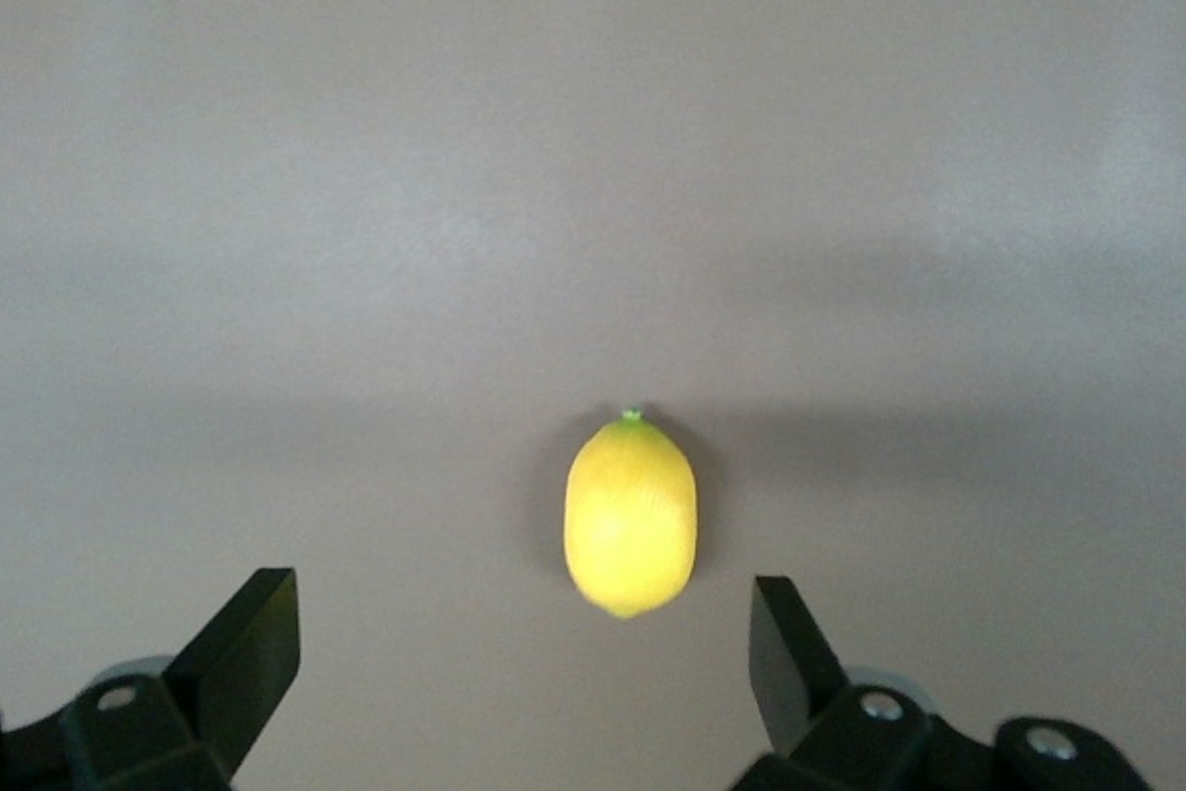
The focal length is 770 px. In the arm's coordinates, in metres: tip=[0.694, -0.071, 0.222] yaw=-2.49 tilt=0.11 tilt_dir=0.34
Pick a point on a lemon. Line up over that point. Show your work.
Lemon: pixel (632, 487)
Going straight down, the gripper lands at: (596, 434)
Gap right in the image ≈ 0.017 m
Gap up in the image ≈ -0.018 m
Image right, in the arm's axes = (cos(yaw), sin(yaw)) = (cos(-2.49), sin(-2.49)) = (-0.795, -0.606)
Image up, in the arm's axes = (-sin(yaw), cos(yaw)) = (0.606, -0.795)
Move = gap right × image right + gap up × image up = 0.017 × (-0.795, -0.606) + (-0.018) × (0.606, -0.795) = (-0.024, 0.004) m
New position = tip + move = (0.694, -0.071) + (-0.024, 0.004) = (0.670, -0.067) m
Distance to move = √((-0.024)² + 0.004²) = 0.024 m
Lined up before moving (within 0.02 m)? 0.024 ≥ 0.02, so no
